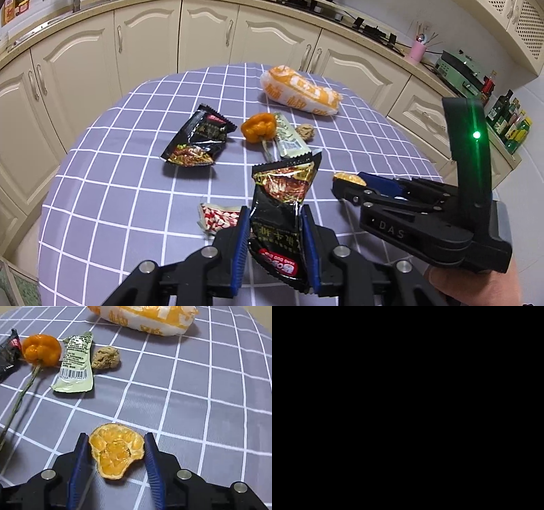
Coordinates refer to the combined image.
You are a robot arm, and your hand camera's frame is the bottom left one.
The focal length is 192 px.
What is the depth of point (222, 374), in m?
0.154
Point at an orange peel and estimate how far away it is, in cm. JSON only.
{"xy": [117, 452], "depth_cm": 11.4}
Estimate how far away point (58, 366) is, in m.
0.181
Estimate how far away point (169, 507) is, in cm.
6.4
